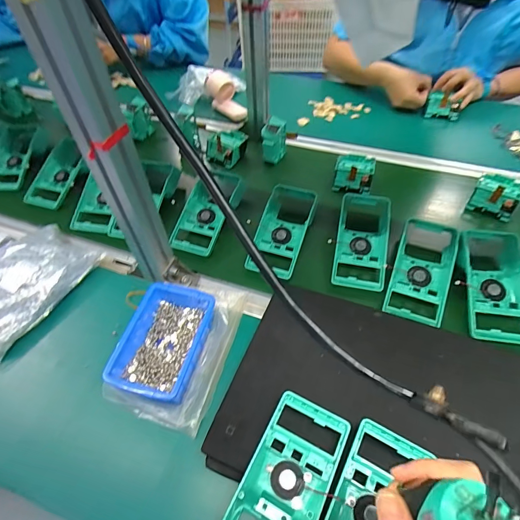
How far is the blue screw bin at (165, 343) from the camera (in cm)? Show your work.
Opposite edges: (184, 286), (139, 396)
Physical size: about 16.3 cm
Size in pixels = sqrt((184 - 139)^2 + (396 - 286)^2) = 119 px
Focal length: about 350 px
Depth = focal length * physical size / size in pixels = 350 * 16.3 / 119 = 47.9 cm
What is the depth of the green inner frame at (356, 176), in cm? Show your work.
Opposite edges: (334, 173), (374, 173)
Physical size: about 8.2 cm
Size in pixels = 374 - 334 = 40 px
Depth = focal length * physical size / size in pixels = 350 * 8.2 / 40 = 71.7 cm
